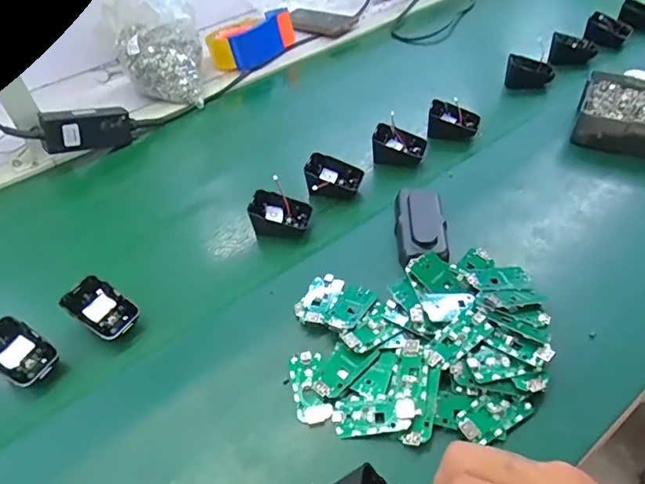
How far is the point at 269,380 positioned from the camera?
1.388 ft

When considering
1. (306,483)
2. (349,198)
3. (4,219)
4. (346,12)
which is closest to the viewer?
(306,483)

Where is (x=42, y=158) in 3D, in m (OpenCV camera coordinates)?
(-0.405, -0.121, 0.702)

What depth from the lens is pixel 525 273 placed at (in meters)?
0.483

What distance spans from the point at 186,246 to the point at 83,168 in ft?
0.631

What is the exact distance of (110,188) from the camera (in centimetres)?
70.5

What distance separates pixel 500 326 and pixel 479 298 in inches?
1.35

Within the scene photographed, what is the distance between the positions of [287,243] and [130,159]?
32.4cm

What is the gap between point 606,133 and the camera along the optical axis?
1.971ft

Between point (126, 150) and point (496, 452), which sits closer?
point (496, 452)

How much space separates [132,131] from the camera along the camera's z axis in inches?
28.92

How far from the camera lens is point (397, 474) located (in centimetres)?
36.8

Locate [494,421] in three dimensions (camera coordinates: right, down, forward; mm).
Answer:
(135, 141, 382)

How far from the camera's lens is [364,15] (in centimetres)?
97.5

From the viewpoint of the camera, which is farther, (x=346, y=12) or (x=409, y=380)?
(x=346, y=12)

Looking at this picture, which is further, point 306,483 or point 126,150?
point 126,150

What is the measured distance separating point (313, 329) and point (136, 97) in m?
0.606

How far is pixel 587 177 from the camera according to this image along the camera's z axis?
59.1 cm

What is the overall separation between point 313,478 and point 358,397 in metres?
0.070

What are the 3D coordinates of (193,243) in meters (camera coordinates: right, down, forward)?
(-0.192, 0.002, 0.724)

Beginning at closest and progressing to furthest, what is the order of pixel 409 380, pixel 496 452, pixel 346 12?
1. pixel 496 452
2. pixel 409 380
3. pixel 346 12

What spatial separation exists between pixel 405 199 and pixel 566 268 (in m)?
0.176

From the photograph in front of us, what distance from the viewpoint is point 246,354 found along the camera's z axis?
17.57 inches
